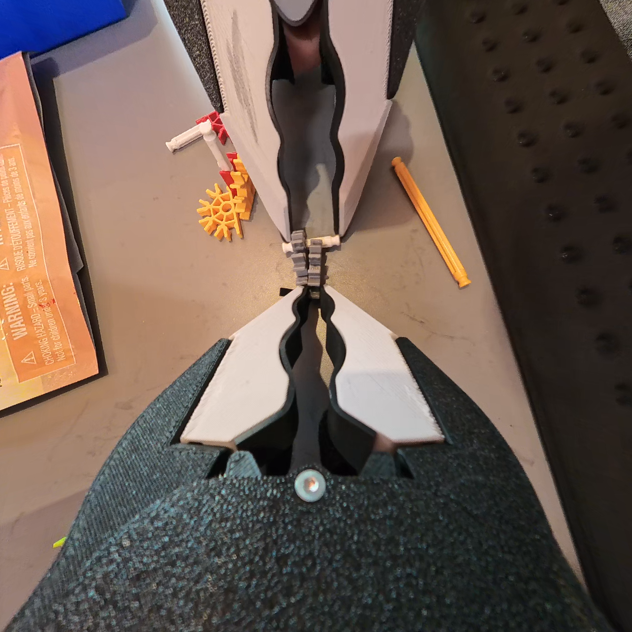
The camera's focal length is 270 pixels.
Which one's nearer, pixel (444, 132) or pixel (357, 356)? -> pixel (357, 356)
Which one's nearer, pixel (517, 170) or pixel (164, 445)? -> pixel (164, 445)
Which one's nearer, pixel (442, 45) or pixel (595, 431)? -> pixel (595, 431)
Guess how far pixel (214, 299) is from the lens. -> about 15.9 cm
Straight-line distance, pixel (444, 132) to pixel (164, 445)? -> about 21.2 cm
